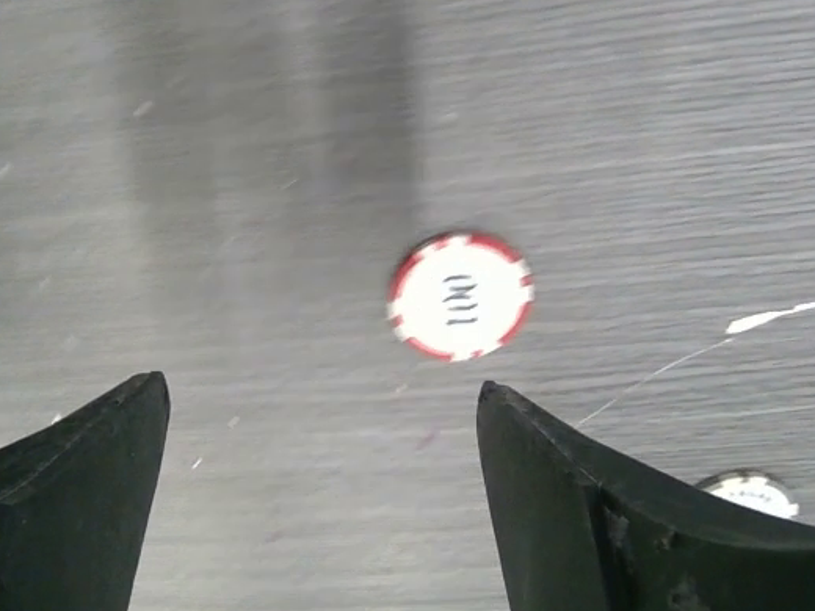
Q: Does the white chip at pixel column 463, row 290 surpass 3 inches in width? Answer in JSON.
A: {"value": false}
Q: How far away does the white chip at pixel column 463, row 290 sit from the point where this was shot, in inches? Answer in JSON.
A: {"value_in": 7.8}
